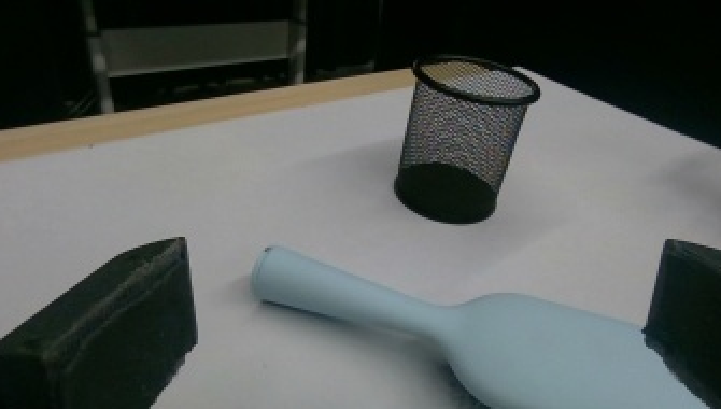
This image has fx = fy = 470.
Q1. the depth at the cup near (465,136)? Use cm. Answer in a sentence.
A1. The camera is separated from the cup near (465,136) by 30.7 centimeters.

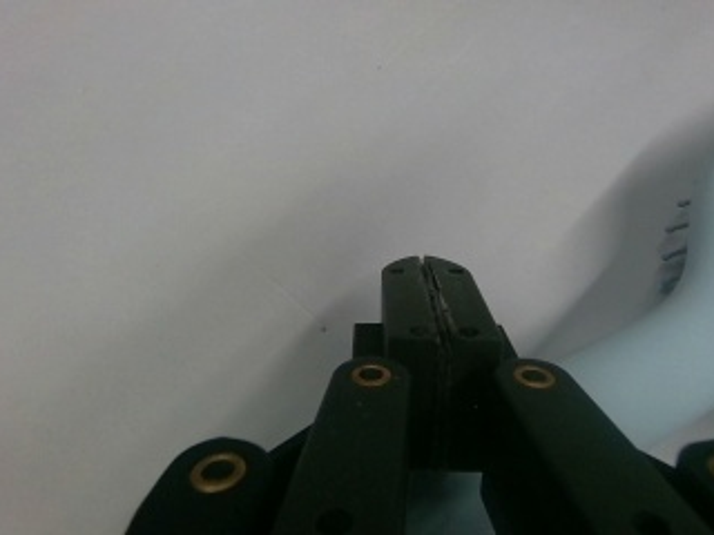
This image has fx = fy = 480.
Q2. the depth at the point at (670,76)? Use cm. Answer in a sentence.
A2. The camera is separated from the point at (670,76) by 14.4 centimeters.

